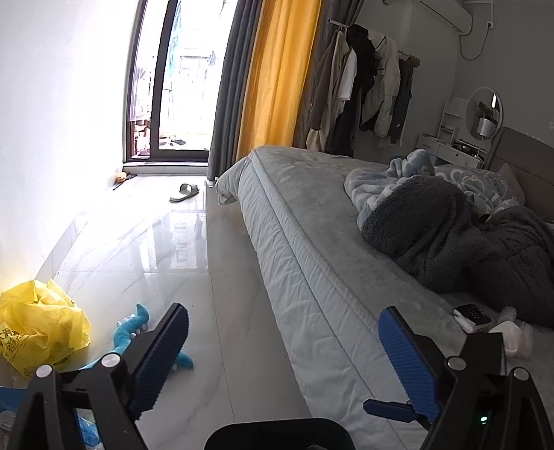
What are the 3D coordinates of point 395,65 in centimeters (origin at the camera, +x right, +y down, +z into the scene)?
(92.1, -126.9, 164.6)

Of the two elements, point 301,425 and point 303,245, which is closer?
point 301,425

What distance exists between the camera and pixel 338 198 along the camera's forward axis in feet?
2.25

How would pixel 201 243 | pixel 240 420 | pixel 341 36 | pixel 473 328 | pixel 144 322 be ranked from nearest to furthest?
1. pixel 473 328
2. pixel 240 420
3. pixel 144 322
4. pixel 201 243
5. pixel 341 36

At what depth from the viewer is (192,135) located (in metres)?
2.06

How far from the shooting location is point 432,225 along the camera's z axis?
1.313 ft

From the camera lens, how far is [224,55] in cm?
146.4

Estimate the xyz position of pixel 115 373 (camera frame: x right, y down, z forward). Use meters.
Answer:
(-0.053, 0.048, 0.064)

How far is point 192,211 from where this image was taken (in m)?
1.45

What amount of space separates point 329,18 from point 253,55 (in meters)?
0.66

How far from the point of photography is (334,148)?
1829mm

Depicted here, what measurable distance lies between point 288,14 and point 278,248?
172.9 centimetres

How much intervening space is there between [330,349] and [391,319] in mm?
316

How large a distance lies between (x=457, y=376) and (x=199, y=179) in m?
2.02

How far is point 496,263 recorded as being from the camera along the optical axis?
341 mm

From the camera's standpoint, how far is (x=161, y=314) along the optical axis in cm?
78.1

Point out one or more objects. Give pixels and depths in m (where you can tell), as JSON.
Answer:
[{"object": "slipper", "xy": [185, 192], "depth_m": 1.633}, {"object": "bin", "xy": [276, 436], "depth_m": 0.309}, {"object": "crumpled yellow plastic bag", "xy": [39, 329]}, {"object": "grey blanket", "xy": [498, 252], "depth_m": 0.342}]

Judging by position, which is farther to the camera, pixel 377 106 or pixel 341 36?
pixel 377 106
